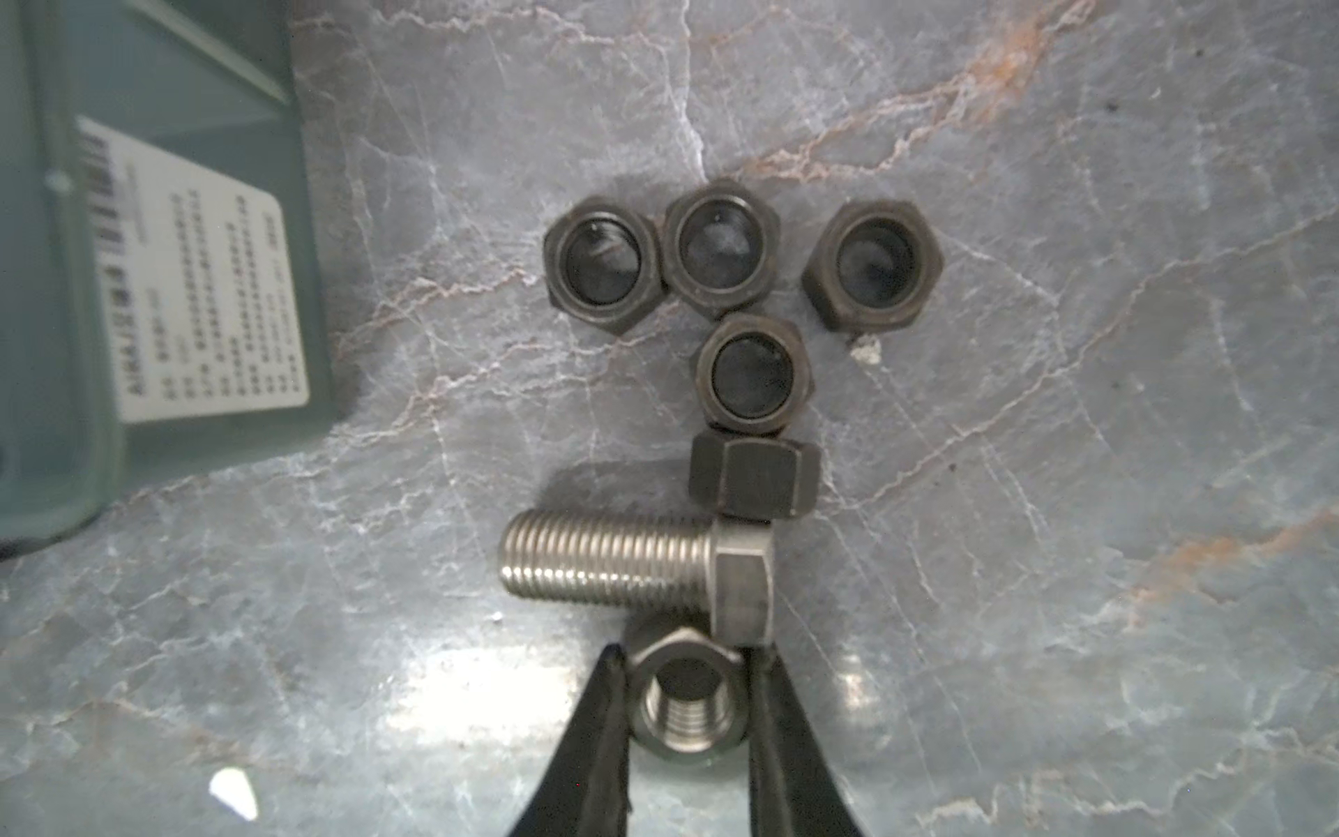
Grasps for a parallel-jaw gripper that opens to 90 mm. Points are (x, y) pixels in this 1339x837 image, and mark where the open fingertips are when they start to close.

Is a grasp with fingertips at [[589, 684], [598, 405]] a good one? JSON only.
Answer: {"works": true}

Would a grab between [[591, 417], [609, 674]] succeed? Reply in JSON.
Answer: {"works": true}

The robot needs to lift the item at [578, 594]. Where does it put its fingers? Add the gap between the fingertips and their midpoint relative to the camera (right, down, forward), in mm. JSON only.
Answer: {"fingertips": [[605, 451], [606, 641]], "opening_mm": 36, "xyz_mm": [-16, 27, 94]}

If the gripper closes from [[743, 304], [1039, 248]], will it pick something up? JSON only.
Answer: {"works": false, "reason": "blocked"}

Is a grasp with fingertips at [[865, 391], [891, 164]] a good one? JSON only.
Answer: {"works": true}

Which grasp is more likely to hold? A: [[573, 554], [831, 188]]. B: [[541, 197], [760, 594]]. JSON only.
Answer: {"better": "B", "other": "slips"}

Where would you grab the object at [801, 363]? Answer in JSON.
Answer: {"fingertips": [[630, 156], [764, 591]]}

